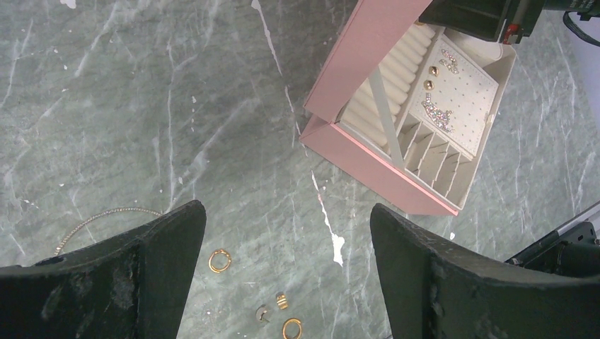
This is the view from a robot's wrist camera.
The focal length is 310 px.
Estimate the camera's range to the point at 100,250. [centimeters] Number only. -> 8.5
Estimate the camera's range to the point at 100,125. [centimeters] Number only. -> 27.5
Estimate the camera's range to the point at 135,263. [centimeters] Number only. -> 8.6
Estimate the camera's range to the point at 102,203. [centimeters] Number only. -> 26.9
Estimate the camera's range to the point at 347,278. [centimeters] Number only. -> 35.0
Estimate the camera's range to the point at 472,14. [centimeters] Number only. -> 28.7
